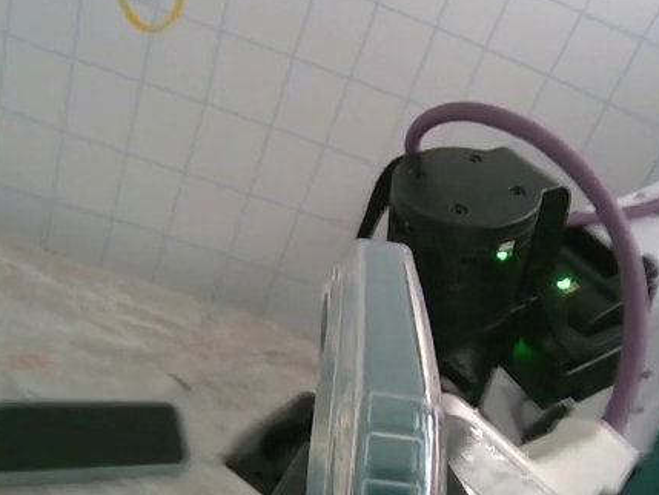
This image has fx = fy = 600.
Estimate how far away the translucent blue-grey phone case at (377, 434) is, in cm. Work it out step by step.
Real span ≈ 1.6 cm
Edge pixels: (312, 434), (443, 434)
Apparent span = 443 - 312 = 131 px
Distance from the camera = focal length * real span / apparent span = 600 * 1.6 / 131 = 7.3 cm
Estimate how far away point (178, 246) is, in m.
0.75
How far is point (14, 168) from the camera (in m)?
0.69
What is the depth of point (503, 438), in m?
0.16
